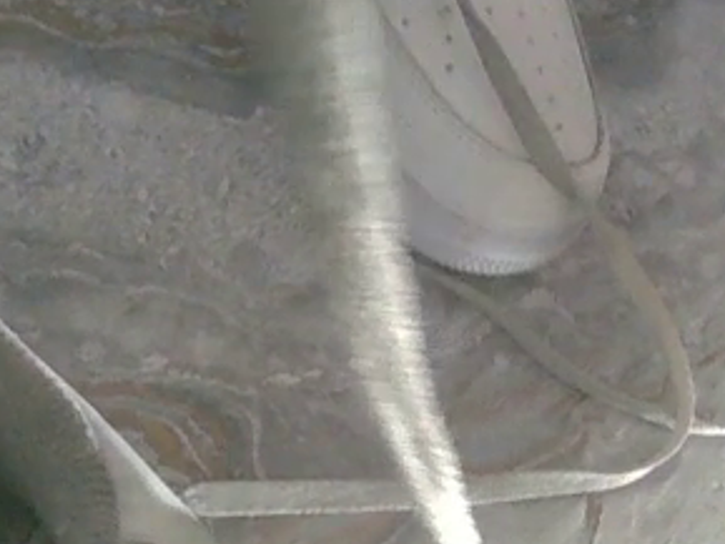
Between the point at (294, 38) and the point at (111, 229), the one more in the foreground is the point at (111, 229).
The range from the camera to the point at (500, 324) is 12 inches.
The 3D distance between the point at (349, 444) and the point at (111, 229) comes to 3 inches.
Between the point at (329, 61) and the point at (229, 429), the nearer to the camera turns out to be the point at (229, 429).
Along the camera's viewing axis, the point at (227, 104) is 12 inches out.
A straight line from the point at (229, 429) to the point at (294, 38) would be 5 inches long.
The range from the camera to the point at (349, 444) is 10 inches.
Measured point to point, the point at (500, 324) and the point at (227, 104) are 4 inches apart.
